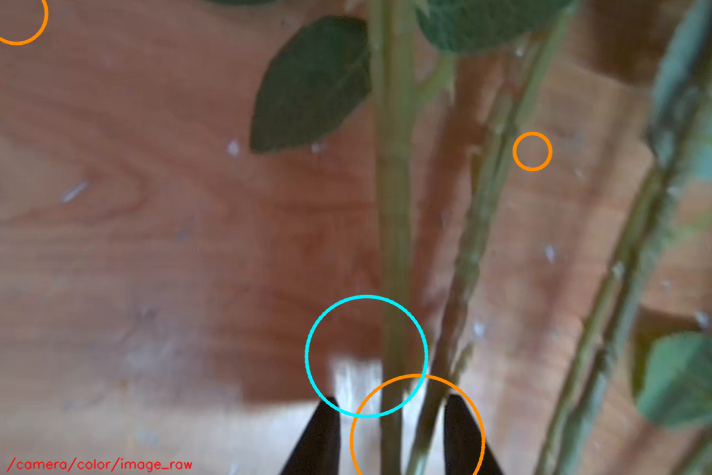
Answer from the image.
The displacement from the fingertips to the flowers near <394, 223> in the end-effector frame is 0.3 cm right, 3.9 cm up and 2.3 cm forward.
